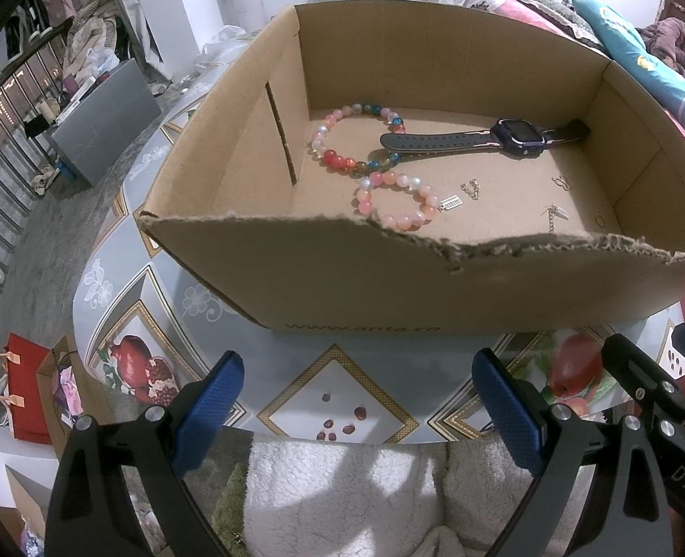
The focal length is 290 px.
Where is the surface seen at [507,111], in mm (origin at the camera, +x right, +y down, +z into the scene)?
(158, -163, 214)

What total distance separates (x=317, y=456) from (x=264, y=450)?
4.6 centimetres

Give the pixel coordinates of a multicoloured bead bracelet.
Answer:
(343, 160)

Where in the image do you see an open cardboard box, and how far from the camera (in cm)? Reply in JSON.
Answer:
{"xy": [338, 276], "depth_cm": 7.9}

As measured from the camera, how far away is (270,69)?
12.7 centimetres

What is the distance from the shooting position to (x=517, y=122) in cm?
20.3

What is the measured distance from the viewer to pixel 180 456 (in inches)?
2.21

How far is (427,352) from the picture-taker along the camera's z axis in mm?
152

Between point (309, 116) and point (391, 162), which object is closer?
point (391, 162)

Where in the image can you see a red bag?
(26, 394)

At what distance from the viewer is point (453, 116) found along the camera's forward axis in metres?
0.226

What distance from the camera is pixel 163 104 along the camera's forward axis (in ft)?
3.968

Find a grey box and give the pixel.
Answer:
(107, 115)

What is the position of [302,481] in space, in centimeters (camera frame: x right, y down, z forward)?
(-2.8, 13.0, 15.2)

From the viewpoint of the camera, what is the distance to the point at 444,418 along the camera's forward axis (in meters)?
0.141

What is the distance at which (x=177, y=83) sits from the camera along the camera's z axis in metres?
1.290

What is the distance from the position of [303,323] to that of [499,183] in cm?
17.9

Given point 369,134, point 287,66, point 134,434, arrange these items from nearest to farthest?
point 134,434 < point 287,66 < point 369,134

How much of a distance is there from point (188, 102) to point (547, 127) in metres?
0.427

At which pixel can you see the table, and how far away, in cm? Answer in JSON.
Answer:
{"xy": [168, 323], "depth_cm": 17.1}

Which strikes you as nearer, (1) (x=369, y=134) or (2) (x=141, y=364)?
(2) (x=141, y=364)

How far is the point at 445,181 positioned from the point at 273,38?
0.506 feet

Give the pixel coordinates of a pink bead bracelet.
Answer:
(395, 219)
